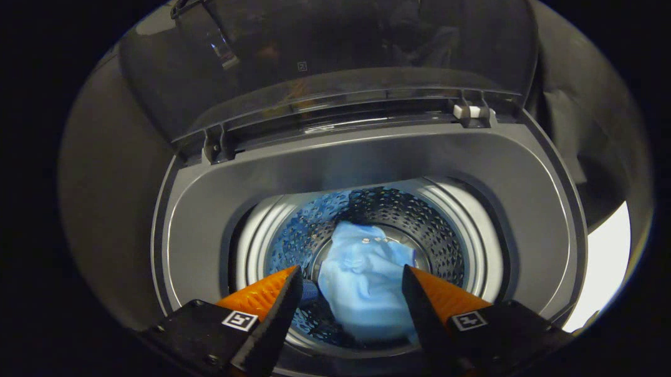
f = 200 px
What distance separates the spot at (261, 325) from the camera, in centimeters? Maybe 6.6 cm.
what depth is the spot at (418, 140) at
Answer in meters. I'd say 0.122 m.
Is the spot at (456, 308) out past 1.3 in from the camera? Yep.
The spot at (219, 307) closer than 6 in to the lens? Yep.
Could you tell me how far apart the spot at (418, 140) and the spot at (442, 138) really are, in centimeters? The distance is about 1.7 cm.
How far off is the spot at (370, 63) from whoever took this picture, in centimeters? Roughly 13.7 cm.
